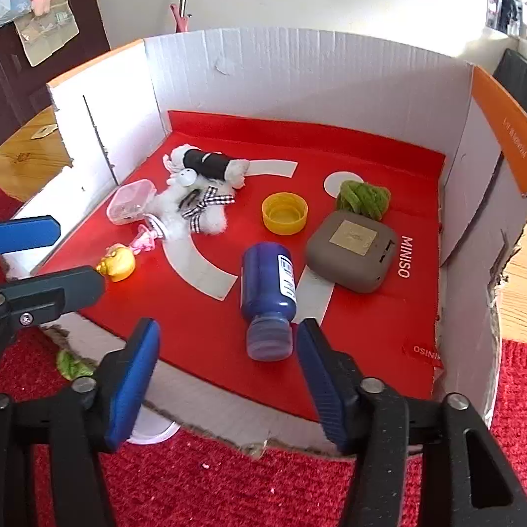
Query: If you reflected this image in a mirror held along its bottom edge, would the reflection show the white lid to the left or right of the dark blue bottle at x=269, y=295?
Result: left
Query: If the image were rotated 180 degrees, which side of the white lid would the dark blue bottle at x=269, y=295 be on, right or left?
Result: left
